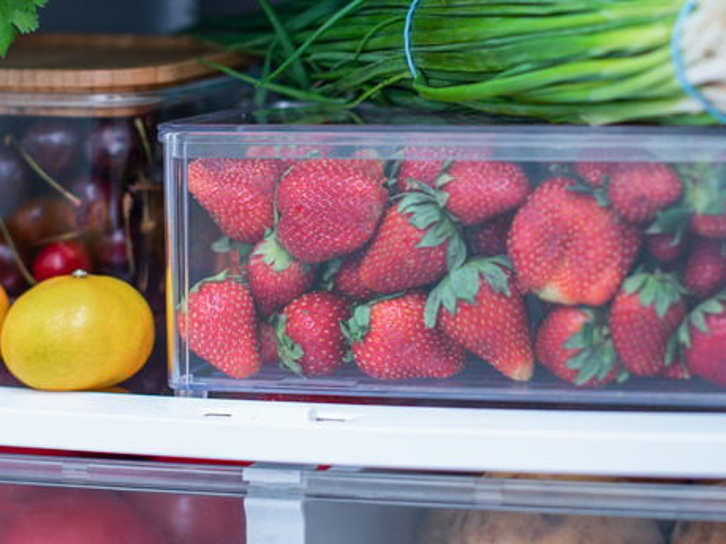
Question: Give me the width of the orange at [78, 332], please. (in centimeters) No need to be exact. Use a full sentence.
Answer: The width across the orange at [78, 332] works out to 7 cm.

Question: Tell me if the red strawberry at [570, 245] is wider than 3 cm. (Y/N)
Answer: Y

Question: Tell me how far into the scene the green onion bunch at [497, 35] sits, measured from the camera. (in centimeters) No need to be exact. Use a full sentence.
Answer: The green onion bunch at [497, 35] sits 58 cm from the camera.

